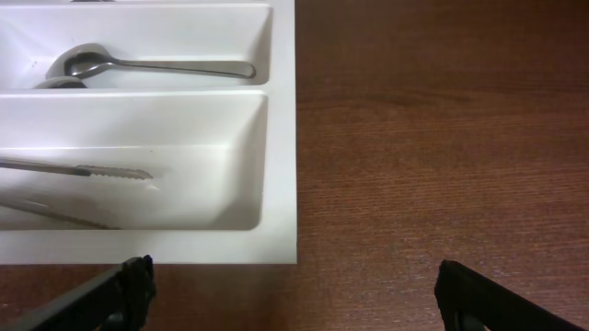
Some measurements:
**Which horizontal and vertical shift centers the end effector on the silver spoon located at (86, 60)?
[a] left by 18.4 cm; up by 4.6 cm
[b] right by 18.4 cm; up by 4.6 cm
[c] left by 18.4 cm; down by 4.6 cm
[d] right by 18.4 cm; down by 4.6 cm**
a

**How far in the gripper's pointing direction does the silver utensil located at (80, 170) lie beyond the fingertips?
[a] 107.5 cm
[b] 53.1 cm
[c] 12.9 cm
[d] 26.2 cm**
c

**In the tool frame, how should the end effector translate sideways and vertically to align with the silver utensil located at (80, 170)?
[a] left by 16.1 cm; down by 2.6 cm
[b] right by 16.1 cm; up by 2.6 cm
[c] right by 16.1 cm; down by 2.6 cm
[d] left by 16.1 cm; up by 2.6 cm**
a

